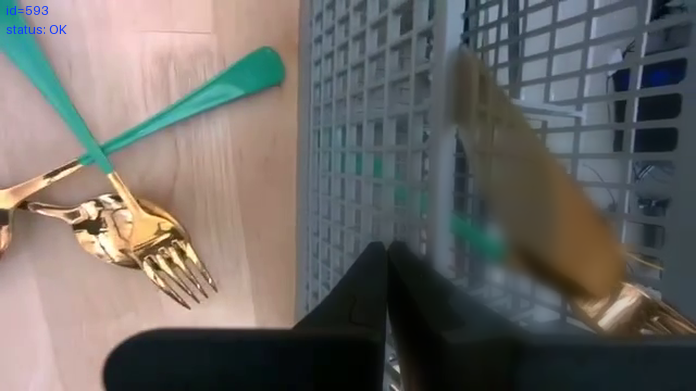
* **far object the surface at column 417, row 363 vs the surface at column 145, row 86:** the surface at column 145, row 86
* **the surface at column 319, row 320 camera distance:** 6.1 centimeters
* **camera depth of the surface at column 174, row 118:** 17.7 centimeters
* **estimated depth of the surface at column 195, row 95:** 18.0 centimeters
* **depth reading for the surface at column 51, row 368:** 16.5 centimeters
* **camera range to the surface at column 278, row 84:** 20.1 centimeters
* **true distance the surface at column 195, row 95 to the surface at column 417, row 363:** 16.7 centimeters
